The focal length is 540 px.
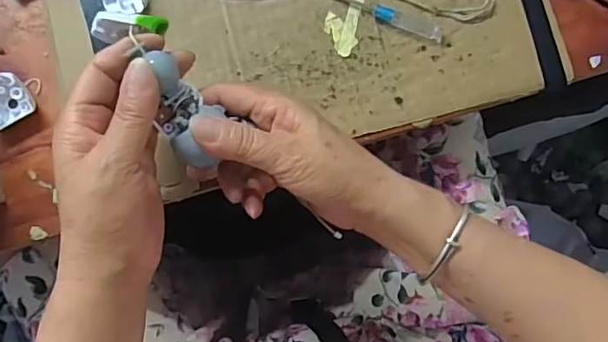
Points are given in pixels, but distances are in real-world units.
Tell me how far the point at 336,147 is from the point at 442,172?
0.17m

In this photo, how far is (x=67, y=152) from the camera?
28.4cm

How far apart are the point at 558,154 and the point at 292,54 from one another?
637 millimetres

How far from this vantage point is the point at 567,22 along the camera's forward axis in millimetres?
405

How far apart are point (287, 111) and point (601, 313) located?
0.21m

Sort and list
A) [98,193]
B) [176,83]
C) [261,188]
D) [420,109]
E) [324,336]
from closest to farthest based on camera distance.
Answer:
[98,193]
[176,83]
[261,188]
[420,109]
[324,336]

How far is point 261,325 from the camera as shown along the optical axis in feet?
1.82

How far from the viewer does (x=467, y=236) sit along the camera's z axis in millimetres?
307

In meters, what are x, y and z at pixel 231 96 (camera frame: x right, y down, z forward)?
(-0.044, -0.045, 0.324)

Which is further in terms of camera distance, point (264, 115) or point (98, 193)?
point (264, 115)

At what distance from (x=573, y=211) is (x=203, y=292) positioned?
23.13 inches

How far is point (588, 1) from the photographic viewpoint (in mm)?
408

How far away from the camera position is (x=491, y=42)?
400 millimetres

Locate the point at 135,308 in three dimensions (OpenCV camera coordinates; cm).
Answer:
(-9.3, 7.6, 30.1)

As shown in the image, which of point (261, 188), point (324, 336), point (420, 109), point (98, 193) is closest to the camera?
point (98, 193)

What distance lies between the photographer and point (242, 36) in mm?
399

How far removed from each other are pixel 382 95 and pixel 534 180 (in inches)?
22.46

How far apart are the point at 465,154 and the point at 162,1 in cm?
27.0

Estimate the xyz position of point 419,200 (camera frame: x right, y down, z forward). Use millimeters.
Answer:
(66, 17, 305)

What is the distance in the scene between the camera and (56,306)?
0.916ft

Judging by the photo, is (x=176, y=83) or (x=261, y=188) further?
(x=261, y=188)

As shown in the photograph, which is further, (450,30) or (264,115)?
(450,30)

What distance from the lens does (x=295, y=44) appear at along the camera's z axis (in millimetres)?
399
